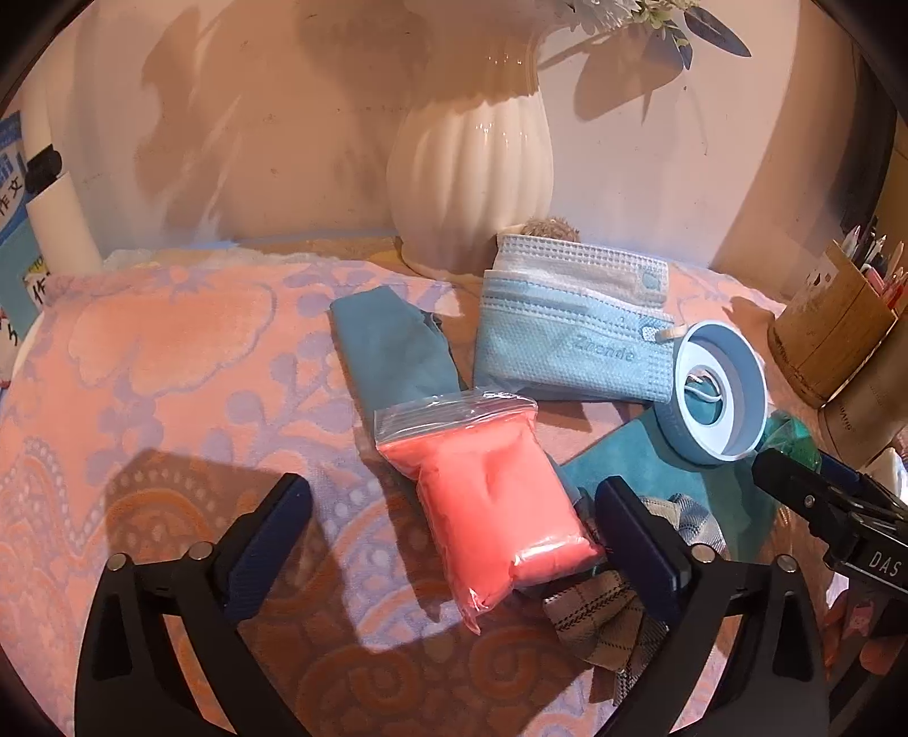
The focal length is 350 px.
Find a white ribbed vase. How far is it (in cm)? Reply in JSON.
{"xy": [471, 176], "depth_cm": 13.8}
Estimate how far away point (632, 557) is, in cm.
7.5
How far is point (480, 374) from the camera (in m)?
0.126
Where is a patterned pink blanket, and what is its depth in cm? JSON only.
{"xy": [171, 369], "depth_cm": 12.6}
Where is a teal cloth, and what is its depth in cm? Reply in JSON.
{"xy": [392, 352], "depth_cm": 13.9}
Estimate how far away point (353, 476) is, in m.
0.116
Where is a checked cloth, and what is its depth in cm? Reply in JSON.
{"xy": [613, 618], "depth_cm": 7.5}
